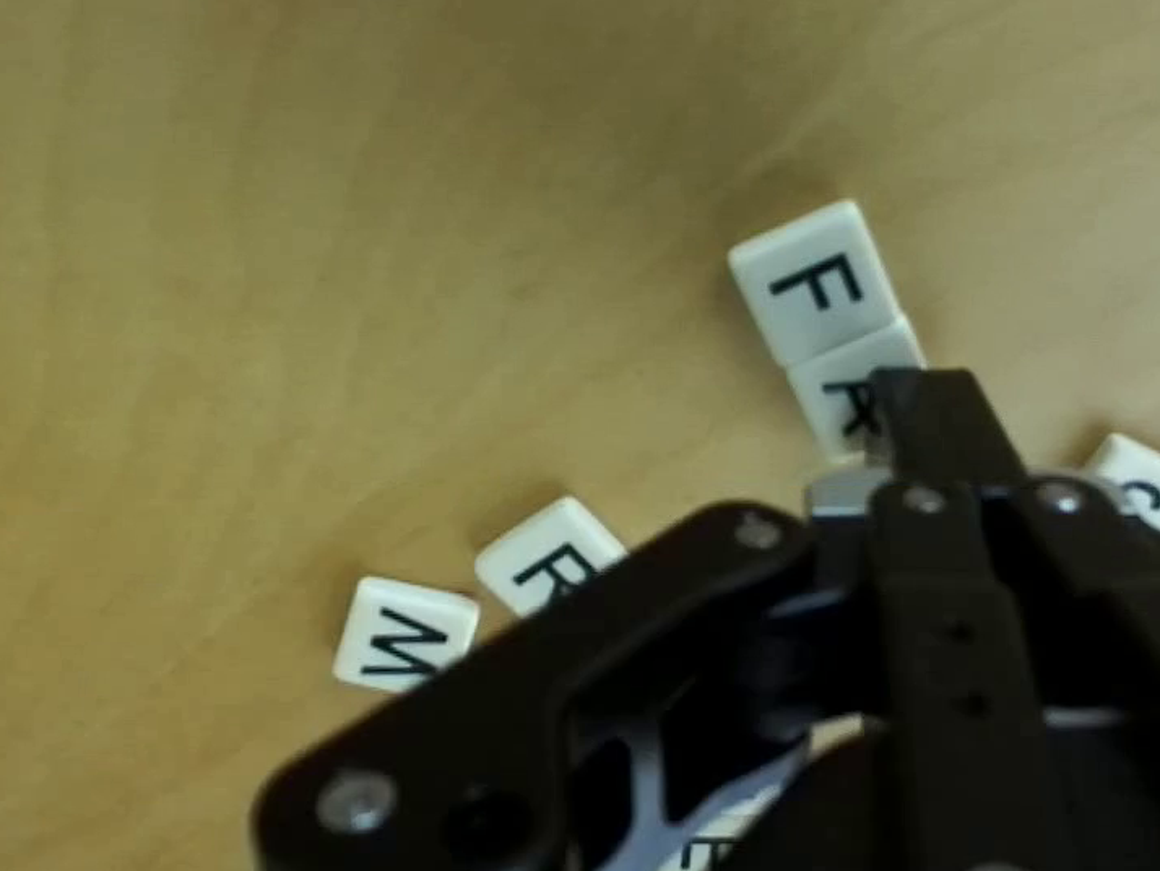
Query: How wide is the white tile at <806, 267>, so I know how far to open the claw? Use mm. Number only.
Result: 18
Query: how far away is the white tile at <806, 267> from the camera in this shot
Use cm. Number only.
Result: 15.9
